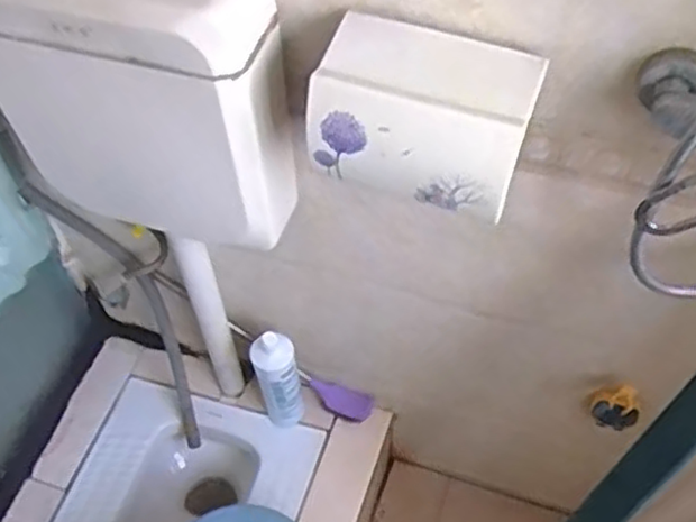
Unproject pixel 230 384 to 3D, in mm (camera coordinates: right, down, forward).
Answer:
(-230, 245, 1460)

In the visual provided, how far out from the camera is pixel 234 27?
0.782 metres

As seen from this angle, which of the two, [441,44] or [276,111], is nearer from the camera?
[441,44]

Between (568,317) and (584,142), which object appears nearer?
(584,142)

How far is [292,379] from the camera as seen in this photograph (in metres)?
1.325

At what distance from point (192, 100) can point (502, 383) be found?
2.498ft

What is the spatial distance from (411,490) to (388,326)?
445 millimetres

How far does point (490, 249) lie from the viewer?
3.344 feet

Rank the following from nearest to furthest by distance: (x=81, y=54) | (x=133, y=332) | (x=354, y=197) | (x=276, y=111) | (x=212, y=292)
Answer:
(x=81, y=54), (x=276, y=111), (x=354, y=197), (x=212, y=292), (x=133, y=332)

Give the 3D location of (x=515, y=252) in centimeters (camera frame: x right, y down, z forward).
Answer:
(22.0, -0.8, 100.5)

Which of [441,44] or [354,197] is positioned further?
[354,197]

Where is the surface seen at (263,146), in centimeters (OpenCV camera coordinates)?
(-9.5, -12.4, 87.0)

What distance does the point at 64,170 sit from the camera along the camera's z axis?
1.007m

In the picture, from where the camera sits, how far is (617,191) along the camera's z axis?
0.863 metres

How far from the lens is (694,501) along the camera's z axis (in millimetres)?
788

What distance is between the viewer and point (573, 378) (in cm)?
120.6

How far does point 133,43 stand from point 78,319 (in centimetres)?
83.4

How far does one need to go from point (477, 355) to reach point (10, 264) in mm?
797

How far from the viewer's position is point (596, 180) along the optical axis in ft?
2.829

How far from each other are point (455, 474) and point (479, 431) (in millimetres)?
154

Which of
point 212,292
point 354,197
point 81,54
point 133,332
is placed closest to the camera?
point 81,54

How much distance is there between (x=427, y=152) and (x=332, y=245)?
0.408m

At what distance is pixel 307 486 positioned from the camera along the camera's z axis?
1.387 meters
